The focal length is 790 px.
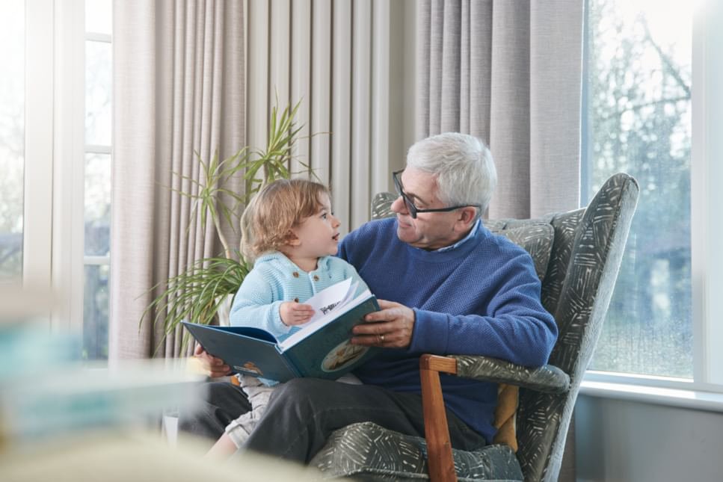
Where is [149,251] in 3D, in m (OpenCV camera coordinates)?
(-0.81, 0.04, 3.02)

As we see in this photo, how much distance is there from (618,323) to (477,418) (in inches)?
46.4

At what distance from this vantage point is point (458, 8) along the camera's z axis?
302 centimetres

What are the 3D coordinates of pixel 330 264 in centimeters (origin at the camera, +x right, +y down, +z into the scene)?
(-8, 6, 191)

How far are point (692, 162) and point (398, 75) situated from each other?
4.82 ft

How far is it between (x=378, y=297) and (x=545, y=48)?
1229 mm

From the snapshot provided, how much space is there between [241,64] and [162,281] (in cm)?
93

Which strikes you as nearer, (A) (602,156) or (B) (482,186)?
(B) (482,186)

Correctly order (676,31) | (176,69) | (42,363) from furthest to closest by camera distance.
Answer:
1. (176,69)
2. (676,31)
3. (42,363)

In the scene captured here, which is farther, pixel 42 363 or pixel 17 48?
pixel 17 48

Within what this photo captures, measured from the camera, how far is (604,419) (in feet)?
8.46

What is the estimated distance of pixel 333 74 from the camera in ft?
11.3

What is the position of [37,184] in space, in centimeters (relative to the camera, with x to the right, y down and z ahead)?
(-122, -21, 300)

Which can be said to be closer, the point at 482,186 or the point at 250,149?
the point at 482,186

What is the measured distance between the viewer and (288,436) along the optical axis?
4.83ft

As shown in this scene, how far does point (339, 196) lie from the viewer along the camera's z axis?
3.42 m

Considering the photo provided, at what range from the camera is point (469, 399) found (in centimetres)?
177

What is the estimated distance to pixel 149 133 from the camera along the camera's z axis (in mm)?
3027

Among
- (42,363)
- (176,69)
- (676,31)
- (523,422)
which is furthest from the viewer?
(176,69)

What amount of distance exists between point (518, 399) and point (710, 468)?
2.61 ft

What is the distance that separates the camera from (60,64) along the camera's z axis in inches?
119

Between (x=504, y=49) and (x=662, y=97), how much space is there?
1.84ft

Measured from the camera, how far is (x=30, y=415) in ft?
0.72
